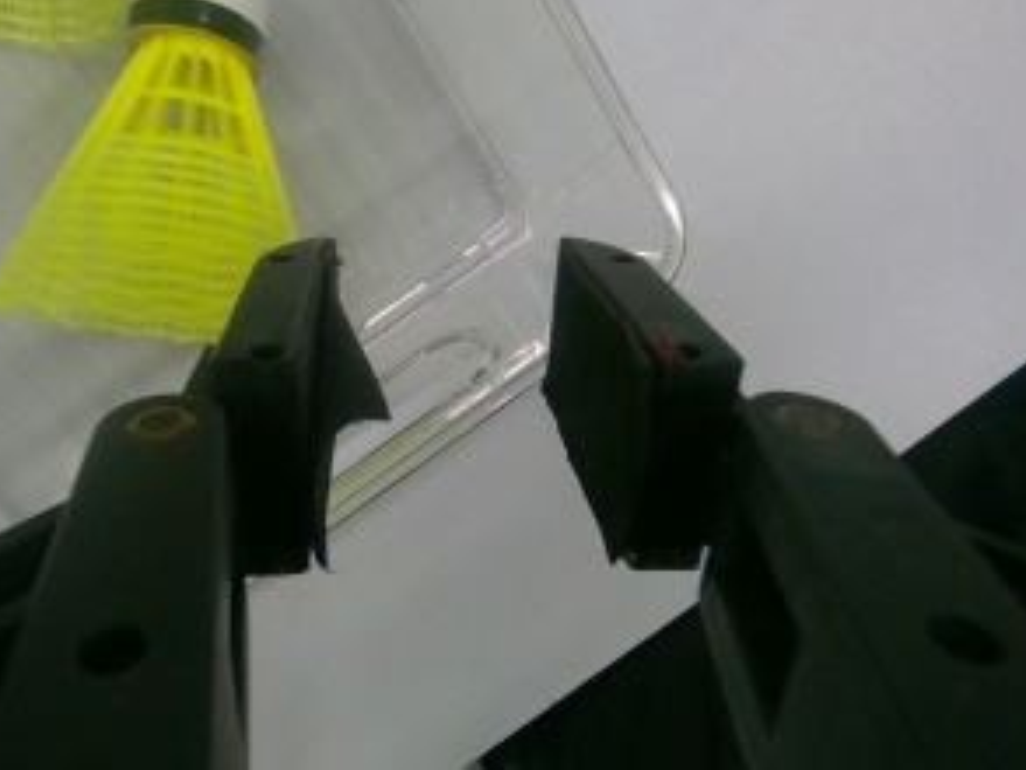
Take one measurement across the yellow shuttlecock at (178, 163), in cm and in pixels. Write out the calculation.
Real span: about 4.0 cm
Opposite edges: (92, 122), (288, 216)
Span in the image = sqrt((288 - 92)^2 + (216 - 122)^2) = 217 px
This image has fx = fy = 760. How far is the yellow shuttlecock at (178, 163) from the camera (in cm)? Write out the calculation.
Depth = focal length * real span / span in the image = 760 * 4.0 / 217 = 14.0 cm
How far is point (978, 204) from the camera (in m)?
0.219
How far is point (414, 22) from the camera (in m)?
0.177
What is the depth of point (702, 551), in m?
0.087
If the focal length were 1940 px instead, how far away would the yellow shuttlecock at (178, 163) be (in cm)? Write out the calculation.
Depth = focal length * real span / span in the image = 1940 * 4.0 / 217 = 35.8 cm
